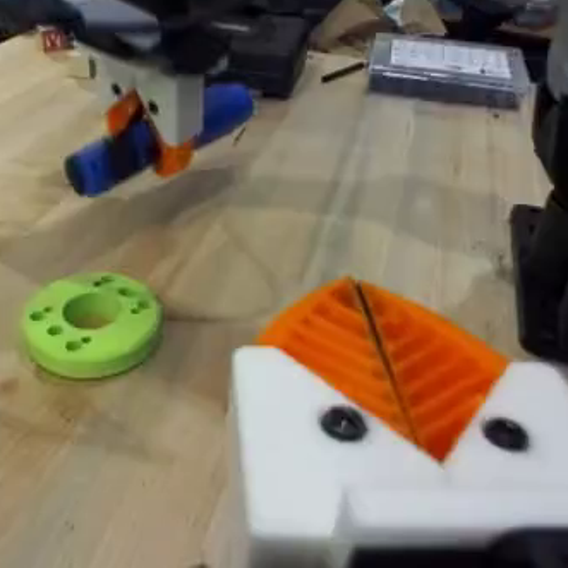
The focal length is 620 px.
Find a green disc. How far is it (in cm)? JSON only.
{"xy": [91, 321], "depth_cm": 41.9}
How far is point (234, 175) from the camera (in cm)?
60.6
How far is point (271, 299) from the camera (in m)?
0.45
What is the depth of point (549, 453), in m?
0.11
